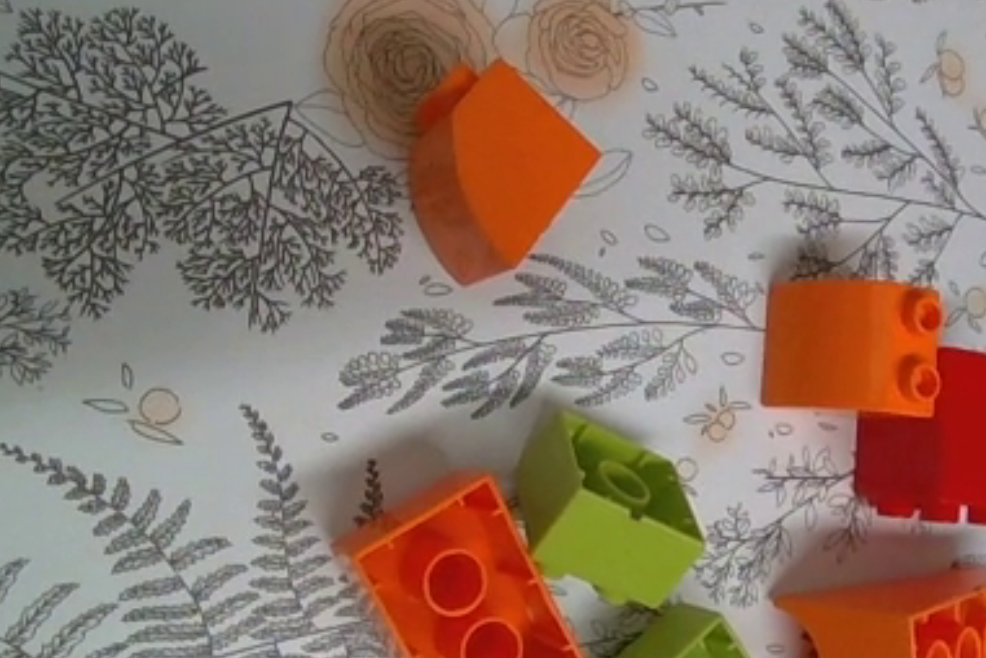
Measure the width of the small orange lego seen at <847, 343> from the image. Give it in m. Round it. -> I'd put it at 0.04m.
